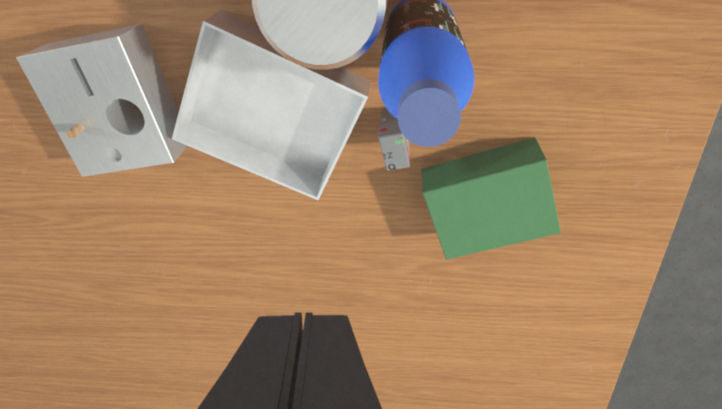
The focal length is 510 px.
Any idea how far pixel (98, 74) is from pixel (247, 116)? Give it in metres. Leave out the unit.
0.114

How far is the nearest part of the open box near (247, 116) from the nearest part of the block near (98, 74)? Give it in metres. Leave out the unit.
0.006

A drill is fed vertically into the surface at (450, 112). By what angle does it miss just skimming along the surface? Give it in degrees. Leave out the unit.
90

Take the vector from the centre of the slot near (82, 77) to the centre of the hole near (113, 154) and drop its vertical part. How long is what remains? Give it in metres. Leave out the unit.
0.065

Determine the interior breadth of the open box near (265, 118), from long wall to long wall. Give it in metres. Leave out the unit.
0.097

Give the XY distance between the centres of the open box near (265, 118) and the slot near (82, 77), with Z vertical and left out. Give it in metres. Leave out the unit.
0.140

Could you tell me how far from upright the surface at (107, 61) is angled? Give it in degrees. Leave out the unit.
90

